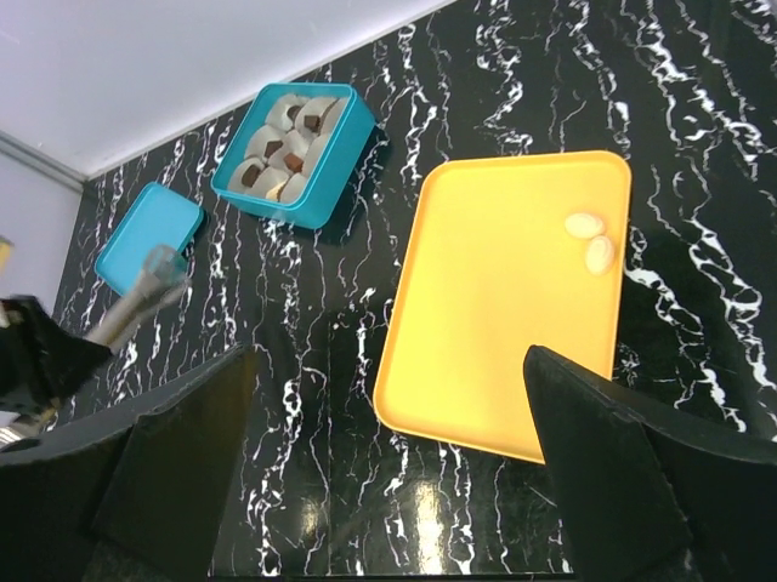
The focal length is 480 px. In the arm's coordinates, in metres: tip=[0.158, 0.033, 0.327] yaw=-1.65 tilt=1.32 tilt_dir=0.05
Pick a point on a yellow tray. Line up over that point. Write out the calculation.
Yellow tray: at (498, 281)
Where the gripper would land: (557, 450)
Error right in the picture ≈ -0.035 m
Error up in the picture ≈ 0.166 m
Picture right, in the arm's axes = (cos(yaw), sin(yaw)) = (cos(-1.65), sin(-1.65)) = (-0.079, -0.997)
Picture up, in the arm's axes = (-sin(yaw), cos(yaw)) = (0.997, -0.079)
Move = error right * picture right + error up * picture up = -0.035 * (-0.079, -0.997) + 0.166 * (0.997, -0.079) = (0.168, 0.022) m
Target = tip + move = (0.158, 0.033) + (0.168, 0.022) = (0.326, 0.055) m
Length of the move = sqrt(0.168^2 + 0.022^2) = 0.169 m
Already lined up (within 0.02 m)? 0.169 >= 0.02, so no
